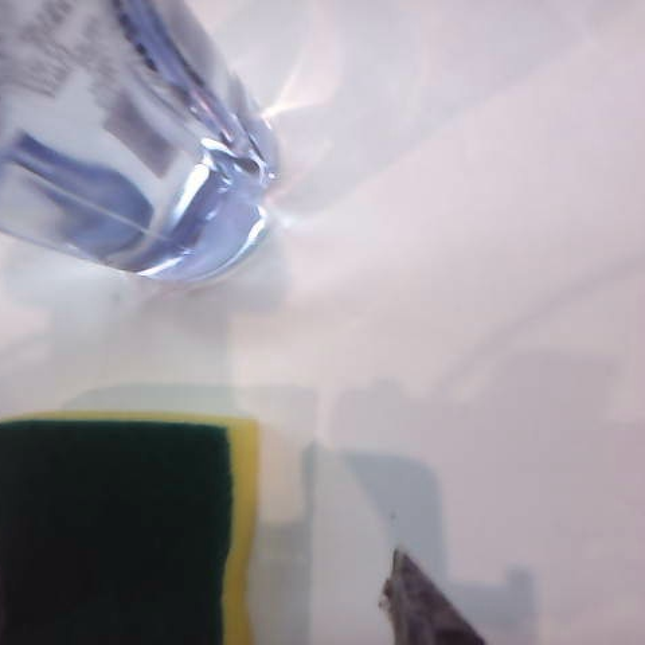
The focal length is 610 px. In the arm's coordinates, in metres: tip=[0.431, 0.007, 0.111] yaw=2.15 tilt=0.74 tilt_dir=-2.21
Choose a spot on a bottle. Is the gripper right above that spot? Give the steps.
Bottle: pixel (89, 128)
Going straight down, the gripper lands at: (309, 494)
Error right in the picture ~ -0.016 m
Error up in the picture ~ 0.067 m
Picture right, in the arm's axes = (cos(yaw), sin(yaw)) = (cos(2.15), sin(2.15)) = (-0.547, 0.837)
Picture up, in the arm's axes = (-sin(yaw), cos(yaw)) = (-0.837, -0.547)
Move = error right * picture right + error up * picture up = -0.016 * (-0.547, 0.837) + 0.067 * (-0.837, -0.547) = (-0.047, -0.050) m
Goal = tip + move = (0.431, 0.007) + (-0.047, -0.050) = (0.384, -0.043) m
Distance to move = sqrt((-0.047)**2 + (-0.050)**2) = 0.069 m
Lined up (within 0.02 m)? 0.069 >= 0.02, so no
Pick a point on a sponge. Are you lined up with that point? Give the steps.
Sponge: pixel (121, 513)
Going straight down, the gripper lands at: (309, 494)
Error right in the picture ~ -0.040 m
Error up in the picture ~ -0.004 m
Picture right, in the arm's axes = (cos(yaw), sin(yaw)) = (cos(2.15), sin(2.15)) = (-0.547, 0.837)
Picture up, in the arm's axes = (-sin(yaw), cos(yaw)) = (-0.837, -0.547)
Move = error right * picture right + error up * picture up = -0.040 * (-0.547, 0.837) + (-0.004) * (-0.837, -0.547) = (0.025, -0.031) m
Goal = tip + move = (0.431, 0.007) + (0.025, -0.031) = (0.456, -0.024) m
Distance to move = sqrt(0.025**2 + (-0.031)**2) = 0.040 m
Lined up (within 0.02 m)? 0.040 >= 0.02, so no
